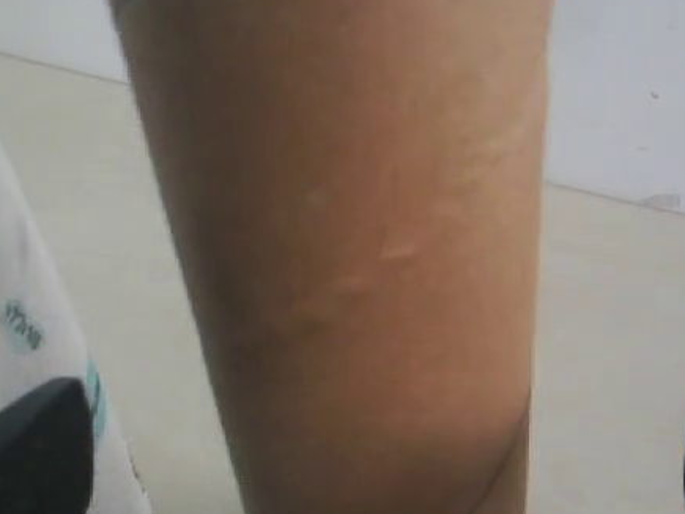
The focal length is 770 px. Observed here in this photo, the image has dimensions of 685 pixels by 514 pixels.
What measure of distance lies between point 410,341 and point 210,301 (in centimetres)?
2.7

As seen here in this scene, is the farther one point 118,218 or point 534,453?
point 118,218

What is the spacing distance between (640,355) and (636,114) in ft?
0.43

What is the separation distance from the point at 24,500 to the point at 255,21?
5.6cm

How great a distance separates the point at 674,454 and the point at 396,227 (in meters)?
0.05

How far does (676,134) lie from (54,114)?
1.467ft

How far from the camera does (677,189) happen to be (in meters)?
0.40

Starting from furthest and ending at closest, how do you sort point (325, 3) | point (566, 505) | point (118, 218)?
point (118, 218) > point (566, 505) > point (325, 3)

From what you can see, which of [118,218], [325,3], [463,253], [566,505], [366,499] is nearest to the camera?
[325,3]

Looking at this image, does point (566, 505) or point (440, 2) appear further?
point (566, 505)

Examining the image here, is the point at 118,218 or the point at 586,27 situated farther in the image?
the point at 118,218

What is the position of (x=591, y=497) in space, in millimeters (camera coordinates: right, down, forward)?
(90, 87, 281)

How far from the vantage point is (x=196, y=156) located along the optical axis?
88 millimetres

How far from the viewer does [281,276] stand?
0.307ft

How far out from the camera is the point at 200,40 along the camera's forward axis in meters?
0.08

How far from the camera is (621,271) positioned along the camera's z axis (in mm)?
378

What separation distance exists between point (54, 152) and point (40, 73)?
0.16 m

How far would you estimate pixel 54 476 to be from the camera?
0.09m

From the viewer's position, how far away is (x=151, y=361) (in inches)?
14.51

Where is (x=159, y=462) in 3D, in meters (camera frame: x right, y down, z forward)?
(-0.072, 0.081, 0.320)

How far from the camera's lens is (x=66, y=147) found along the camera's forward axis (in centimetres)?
55.8

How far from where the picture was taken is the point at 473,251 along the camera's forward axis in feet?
0.31

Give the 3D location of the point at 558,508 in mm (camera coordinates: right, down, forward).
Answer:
(77, 90, 279)
